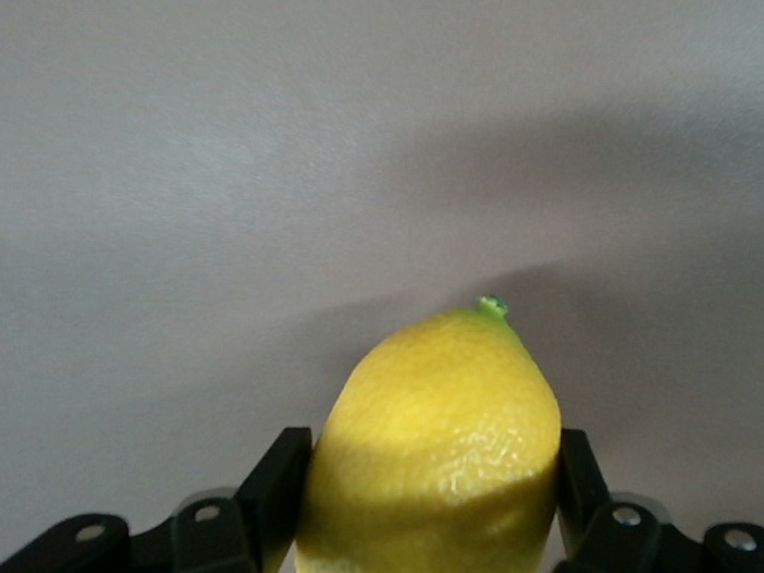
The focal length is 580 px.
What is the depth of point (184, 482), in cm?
22.5
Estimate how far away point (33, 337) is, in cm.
21.5
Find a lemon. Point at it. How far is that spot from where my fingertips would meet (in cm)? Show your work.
Where the fingertips would meet: at (433, 471), depth ≈ 16.4 cm
Lemon: at (429, 492), depth ≈ 11.6 cm
Forward = object depth - fingertip depth = 11.6 - 16.4 = -4.8 cm
Right of the fingertips ≈ 0.2 cm
Down from the fingertips ≈ -1.4 cm
Distance = √(forward² + right² + down²) = √((-4.8)² + 0.2² + (-1.4)²) = 5.0 cm
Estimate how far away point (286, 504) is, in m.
0.14
